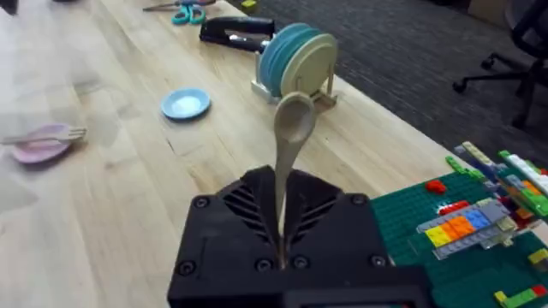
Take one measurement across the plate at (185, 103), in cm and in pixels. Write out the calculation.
True size ≈ 7.7 cm
Opposite edges: (161, 107), (209, 100)
Size in the image = sqrt((209 - 161)^2 + (107 - 100)^2) = 49 px
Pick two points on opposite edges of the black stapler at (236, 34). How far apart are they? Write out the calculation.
True size ≈ 5.8 cm
Opposite edges: (235, 47), (239, 17)
Size in the image = sqrt((239 - 235)^2 + (47 - 17)^2) = 30 px
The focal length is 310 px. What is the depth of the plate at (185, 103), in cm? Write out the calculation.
Distance from the camera = focal length * true size / size in the image = 310 * 7.7 / 49 = 48.7 cm
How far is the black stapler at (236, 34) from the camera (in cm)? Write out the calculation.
Distance from the camera = focal length * true size / size in the image = 310 * 5.8 / 30 = 59.9 cm
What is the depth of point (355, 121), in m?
0.484
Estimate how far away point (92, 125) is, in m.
0.490
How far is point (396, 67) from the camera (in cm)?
218.1
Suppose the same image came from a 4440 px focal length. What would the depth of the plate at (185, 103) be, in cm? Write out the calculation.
Distance from the camera = focal length * true size / size in the image = 4440 * 7.7 / 49 = 697.7 cm
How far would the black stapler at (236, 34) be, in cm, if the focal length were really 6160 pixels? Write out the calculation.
Distance from the camera = focal length * true size / size in the image = 6160 * 5.8 / 30 = 1190.9 cm
